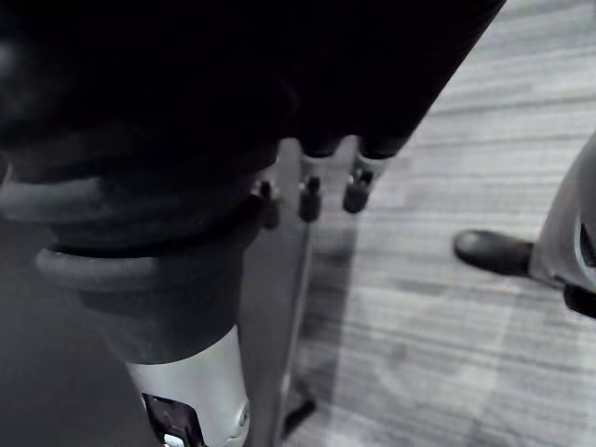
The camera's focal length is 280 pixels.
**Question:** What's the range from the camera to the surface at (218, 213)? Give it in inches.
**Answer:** 2.5 inches

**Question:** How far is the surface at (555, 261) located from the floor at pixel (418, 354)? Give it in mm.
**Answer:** 331 millimeters

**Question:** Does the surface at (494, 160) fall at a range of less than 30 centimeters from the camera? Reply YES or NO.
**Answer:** NO

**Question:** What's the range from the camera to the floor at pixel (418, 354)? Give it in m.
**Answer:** 0.522 meters

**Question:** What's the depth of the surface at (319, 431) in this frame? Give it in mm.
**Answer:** 583 millimeters

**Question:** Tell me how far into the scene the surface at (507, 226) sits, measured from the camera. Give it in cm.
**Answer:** 49.2 centimeters

